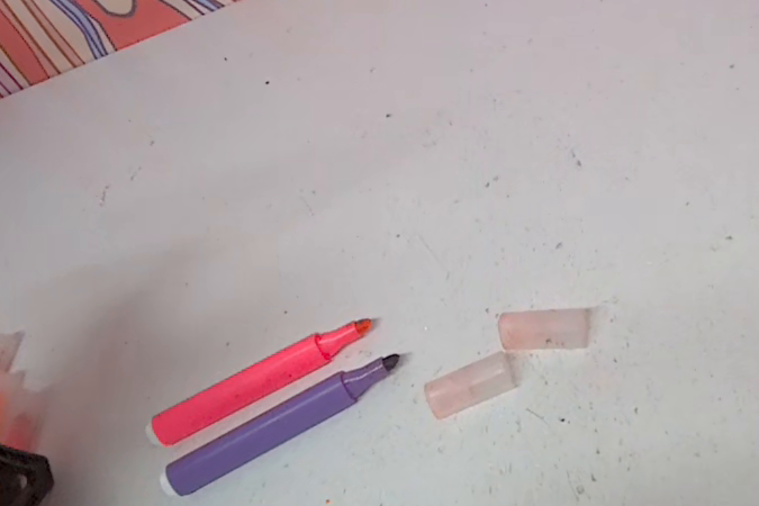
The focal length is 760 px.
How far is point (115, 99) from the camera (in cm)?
65.8
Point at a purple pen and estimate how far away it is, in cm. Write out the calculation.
Location: (332, 394)
Endpoints: (165, 487), (399, 359)
Size in pixels = sqrt((399 - 165)^2 + (487 - 359)^2) = 267 px
Actual size: about 12.1 cm
Distance = focal length * actual size / size in pixels = 760 * 12.1 / 267 = 34.4 cm
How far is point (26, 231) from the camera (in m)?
0.577
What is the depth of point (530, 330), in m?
0.319
